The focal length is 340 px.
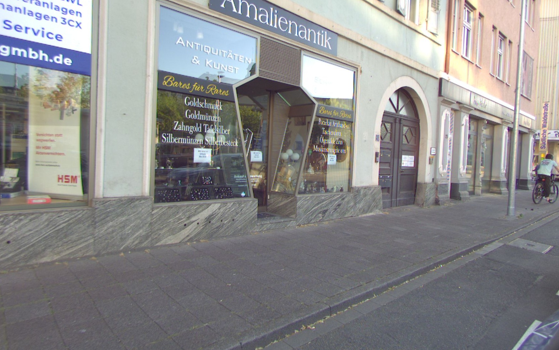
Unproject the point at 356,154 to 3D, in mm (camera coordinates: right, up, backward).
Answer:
(1766, 448, -7678)

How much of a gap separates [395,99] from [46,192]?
27.2ft

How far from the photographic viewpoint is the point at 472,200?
449 inches

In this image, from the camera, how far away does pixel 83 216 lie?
3.95 m

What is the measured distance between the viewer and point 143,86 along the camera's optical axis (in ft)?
14.4

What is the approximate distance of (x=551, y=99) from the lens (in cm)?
2641

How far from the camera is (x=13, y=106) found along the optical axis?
4909mm

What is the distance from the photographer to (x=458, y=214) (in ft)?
29.1

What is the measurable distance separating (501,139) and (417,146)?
7571 millimetres

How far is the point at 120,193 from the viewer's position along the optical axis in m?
4.31

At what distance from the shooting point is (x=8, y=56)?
11.2ft

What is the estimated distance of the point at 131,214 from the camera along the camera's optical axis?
4.34 metres

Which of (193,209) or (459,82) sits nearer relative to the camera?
(193,209)

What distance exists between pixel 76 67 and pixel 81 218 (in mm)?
1708

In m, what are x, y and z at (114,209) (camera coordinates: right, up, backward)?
(-2.06, -0.42, -4.19)

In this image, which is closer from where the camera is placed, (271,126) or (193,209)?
(193,209)

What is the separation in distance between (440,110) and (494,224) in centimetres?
402

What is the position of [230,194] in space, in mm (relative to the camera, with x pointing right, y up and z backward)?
(-813, -312, -5608)

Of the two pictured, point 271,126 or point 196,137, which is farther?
point 271,126

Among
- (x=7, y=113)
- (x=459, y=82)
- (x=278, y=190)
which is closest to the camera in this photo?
(x=7, y=113)

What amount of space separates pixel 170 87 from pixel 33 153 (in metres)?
1.84

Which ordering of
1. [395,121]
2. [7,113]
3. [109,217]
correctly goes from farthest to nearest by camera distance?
1. [395,121]
2. [7,113]
3. [109,217]

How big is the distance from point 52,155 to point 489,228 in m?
7.96
